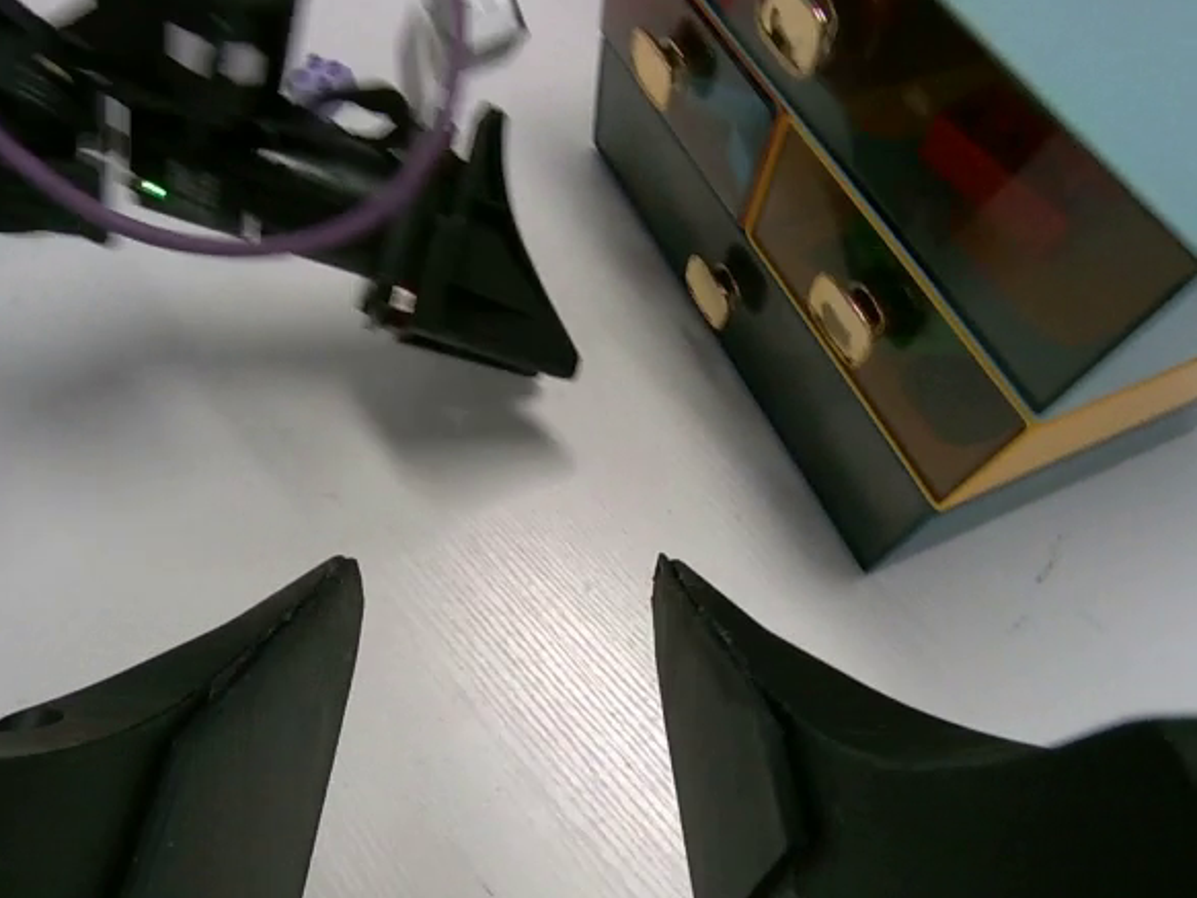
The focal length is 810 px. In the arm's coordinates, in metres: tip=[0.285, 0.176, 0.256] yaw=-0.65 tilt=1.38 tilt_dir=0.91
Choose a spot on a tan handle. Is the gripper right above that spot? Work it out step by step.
Tan handle: pixel (793, 13)
Where the gripper would land: (512, 778)
Gap right in the image ≈ 0.098 m
Gap up in the image ≈ 0.231 m
Image right, in the arm's axes = (cos(yaw), sin(yaw)) = (cos(-0.65), sin(-0.65)) = (0.796, -0.605)
Image up, in the arm's axes = (-sin(yaw), cos(yaw)) = (0.605, 0.796)
Move = gap right × image right + gap up × image up = 0.098 × (0.796, -0.605) + 0.231 × (0.605, 0.796) = (0.218, 0.125) m
Target = tip + move = (0.285, 0.176) + (0.218, 0.125) = (0.503, 0.301) m
Distance to move = √(0.218² + 0.125²) = 0.251 m
Lined up (within 0.02 m)? 0.251 ≥ 0.02, so no
